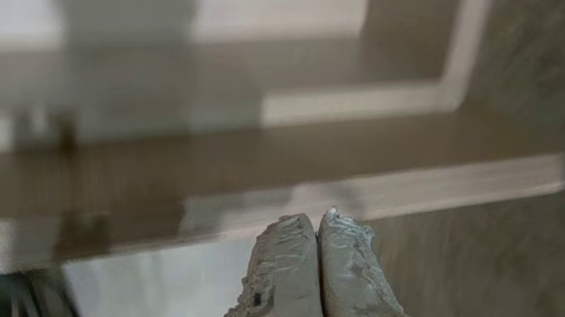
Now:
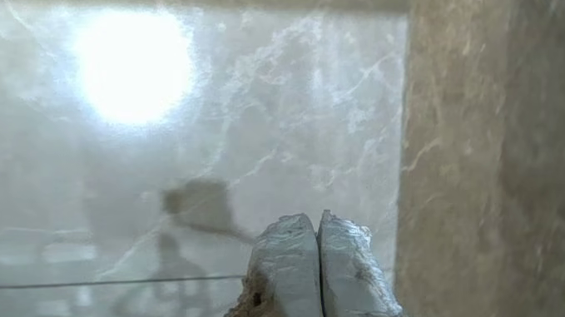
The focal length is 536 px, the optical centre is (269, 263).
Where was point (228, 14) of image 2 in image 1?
out of view
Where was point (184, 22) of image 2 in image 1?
out of view
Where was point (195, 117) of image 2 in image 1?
out of view
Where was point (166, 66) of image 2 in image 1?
out of view
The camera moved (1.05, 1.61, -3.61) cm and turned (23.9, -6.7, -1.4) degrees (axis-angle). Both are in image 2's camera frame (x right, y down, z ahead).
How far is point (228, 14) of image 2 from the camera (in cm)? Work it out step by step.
Match in image 1: out of view, so can't triangulate
Depth by eye ~ 56.8 cm
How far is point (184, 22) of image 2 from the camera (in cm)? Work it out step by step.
Match in image 1: out of view, so can't triangulate
Depth by eye ~ 56.2 cm
